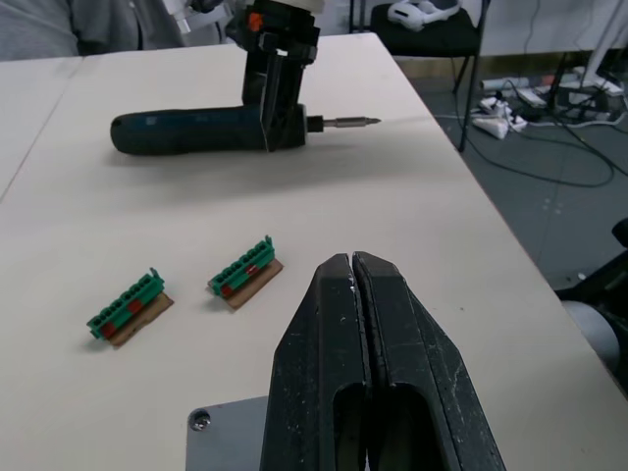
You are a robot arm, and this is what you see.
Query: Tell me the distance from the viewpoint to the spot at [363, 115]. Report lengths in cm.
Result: About 36.8 cm
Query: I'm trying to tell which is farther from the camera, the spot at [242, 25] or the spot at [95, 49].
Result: The spot at [95, 49]
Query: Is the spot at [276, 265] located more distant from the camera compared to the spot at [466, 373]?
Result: Yes
